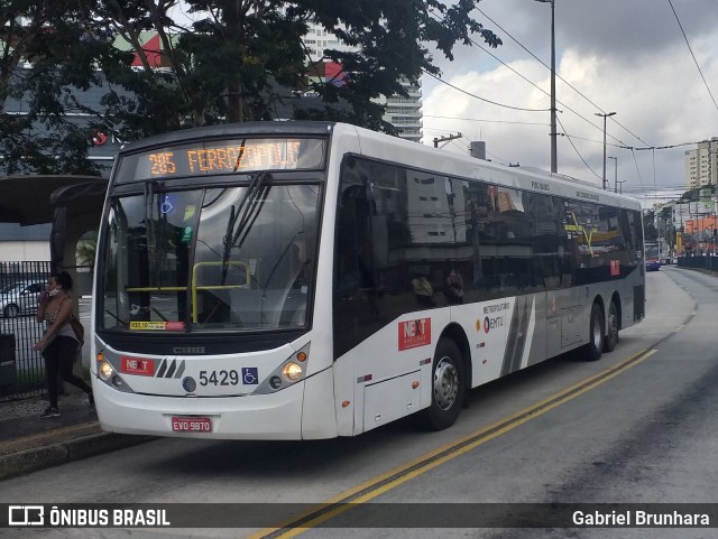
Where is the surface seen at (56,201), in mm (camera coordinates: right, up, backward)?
(-3177, 719, -8852)

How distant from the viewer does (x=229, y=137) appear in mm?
7832

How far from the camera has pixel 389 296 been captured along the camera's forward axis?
8.31 meters

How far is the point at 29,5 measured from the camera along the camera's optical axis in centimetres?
1358

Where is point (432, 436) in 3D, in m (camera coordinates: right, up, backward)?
(0.81, -1.84, -9.29)

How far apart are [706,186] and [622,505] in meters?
54.4

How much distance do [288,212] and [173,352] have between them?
162 cm

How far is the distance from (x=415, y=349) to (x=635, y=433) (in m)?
2.64

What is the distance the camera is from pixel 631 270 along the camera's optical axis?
18.4 meters

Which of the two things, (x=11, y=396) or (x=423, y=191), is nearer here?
(x=423, y=191)

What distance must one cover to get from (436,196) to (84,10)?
26.1ft

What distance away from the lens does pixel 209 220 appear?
24.8 ft

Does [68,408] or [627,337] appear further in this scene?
[627,337]

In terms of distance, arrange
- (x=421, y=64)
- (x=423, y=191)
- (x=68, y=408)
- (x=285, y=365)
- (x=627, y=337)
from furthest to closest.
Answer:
(x=627, y=337) > (x=421, y=64) > (x=68, y=408) > (x=423, y=191) > (x=285, y=365)

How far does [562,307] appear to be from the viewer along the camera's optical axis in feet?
45.3

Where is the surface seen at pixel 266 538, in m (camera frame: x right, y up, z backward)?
(-0.65, -1.89, -5.92)

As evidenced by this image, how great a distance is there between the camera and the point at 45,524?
257 inches

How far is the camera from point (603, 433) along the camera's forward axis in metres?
9.21

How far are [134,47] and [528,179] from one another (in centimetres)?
728

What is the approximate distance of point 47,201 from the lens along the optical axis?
11352 mm

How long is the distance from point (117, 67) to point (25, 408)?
5.40 metres

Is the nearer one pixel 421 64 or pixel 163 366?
pixel 163 366

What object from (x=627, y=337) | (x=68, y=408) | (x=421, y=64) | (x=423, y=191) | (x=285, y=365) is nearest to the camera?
(x=285, y=365)
